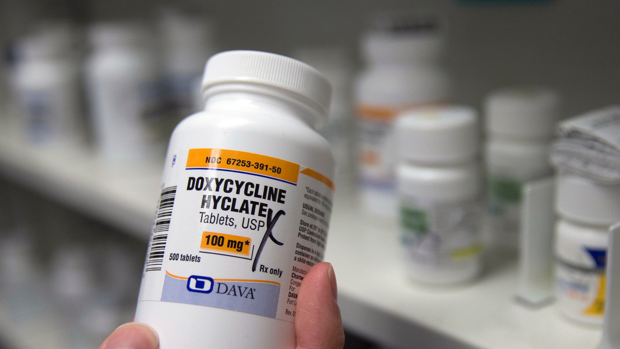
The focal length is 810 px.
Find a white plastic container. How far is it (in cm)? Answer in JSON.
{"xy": [240, 219], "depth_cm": 30.5}
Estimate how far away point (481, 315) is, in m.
0.37
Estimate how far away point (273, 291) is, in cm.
31.0
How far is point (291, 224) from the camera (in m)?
0.31
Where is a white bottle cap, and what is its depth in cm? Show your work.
Pixel: (269, 75)
Edges: (208, 62), (330, 89)
Apparent size = √((330 − 208)² + (89 − 62)²) = 125 px
True size ≈ 5.1 cm
Distance = focal length × true size / apparent size = 810 × 5.1 / 125 = 33.0 cm
